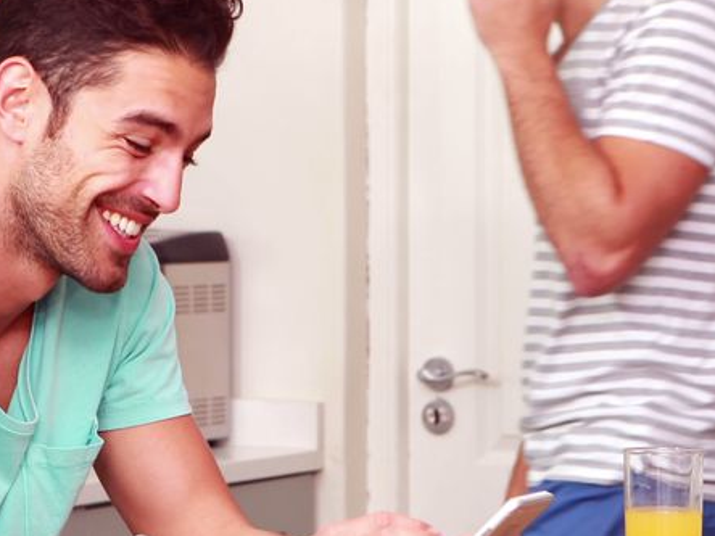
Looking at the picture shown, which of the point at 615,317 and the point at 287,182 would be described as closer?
the point at 615,317

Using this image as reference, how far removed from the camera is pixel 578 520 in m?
2.03

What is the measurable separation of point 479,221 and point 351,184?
0.72ft

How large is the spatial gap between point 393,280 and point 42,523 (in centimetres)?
189

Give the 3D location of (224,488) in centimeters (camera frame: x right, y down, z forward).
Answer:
(-12, 19, 186)

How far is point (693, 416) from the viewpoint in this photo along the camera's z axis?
2.06 meters

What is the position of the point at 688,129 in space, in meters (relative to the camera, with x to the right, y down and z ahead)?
(0.32, -0.13, 2.05)

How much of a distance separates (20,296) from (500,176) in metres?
1.87

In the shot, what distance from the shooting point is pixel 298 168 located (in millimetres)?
3537

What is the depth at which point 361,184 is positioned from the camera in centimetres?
355

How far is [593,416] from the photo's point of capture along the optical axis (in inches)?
80.9

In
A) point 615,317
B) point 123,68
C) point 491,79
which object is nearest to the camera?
point 123,68

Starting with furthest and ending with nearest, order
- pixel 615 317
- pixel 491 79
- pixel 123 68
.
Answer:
1. pixel 491 79
2. pixel 615 317
3. pixel 123 68

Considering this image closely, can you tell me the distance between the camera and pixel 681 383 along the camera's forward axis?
2068 mm

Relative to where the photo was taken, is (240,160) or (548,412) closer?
(548,412)

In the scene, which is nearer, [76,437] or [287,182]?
[76,437]

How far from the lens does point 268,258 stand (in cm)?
357

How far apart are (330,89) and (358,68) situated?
7 centimetres

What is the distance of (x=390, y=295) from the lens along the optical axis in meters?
3.54

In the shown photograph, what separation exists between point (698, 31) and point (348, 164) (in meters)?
1.49

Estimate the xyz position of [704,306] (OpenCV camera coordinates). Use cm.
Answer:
(34, 4, 209)

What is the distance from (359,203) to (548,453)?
1508 millimetres

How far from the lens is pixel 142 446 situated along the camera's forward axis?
1.81m
